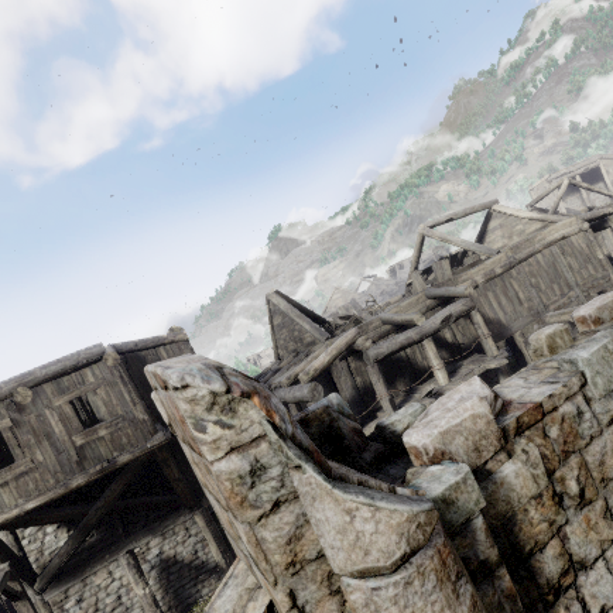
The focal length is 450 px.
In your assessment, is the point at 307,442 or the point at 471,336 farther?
the point at 471,336

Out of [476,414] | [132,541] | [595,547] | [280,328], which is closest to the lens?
[476,414]

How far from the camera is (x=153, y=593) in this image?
45.3 feet

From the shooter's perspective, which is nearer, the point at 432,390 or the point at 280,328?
the point at 432,390

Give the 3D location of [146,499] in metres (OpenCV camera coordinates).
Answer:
(-4.92, 6.03, 13.83)

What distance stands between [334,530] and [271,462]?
0.44m

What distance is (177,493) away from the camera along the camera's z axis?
46.4ft

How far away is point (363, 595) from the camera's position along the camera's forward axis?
81.6 inches

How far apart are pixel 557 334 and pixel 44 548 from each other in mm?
15306

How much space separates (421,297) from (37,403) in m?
13.4

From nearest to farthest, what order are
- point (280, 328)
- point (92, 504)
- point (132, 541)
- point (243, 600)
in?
point (243, 600)
point (92, 504)
point (132, 541)
point (280, 328)

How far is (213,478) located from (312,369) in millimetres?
11967

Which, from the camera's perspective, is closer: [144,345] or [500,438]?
[500,438]

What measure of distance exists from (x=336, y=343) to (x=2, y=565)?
10525mm

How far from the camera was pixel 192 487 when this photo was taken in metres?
15.0

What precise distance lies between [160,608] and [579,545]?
14.7 m

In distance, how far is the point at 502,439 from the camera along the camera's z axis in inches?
122

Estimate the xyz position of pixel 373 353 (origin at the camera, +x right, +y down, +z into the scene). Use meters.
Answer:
(2.22, 1.61, 14.51)

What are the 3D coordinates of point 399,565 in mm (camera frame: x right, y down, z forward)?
(445, 1247, 2024)

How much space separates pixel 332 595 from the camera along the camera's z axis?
216cm

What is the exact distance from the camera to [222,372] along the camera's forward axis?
2.32 meters

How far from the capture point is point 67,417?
12.4 meters

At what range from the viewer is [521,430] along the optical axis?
10.6 feet
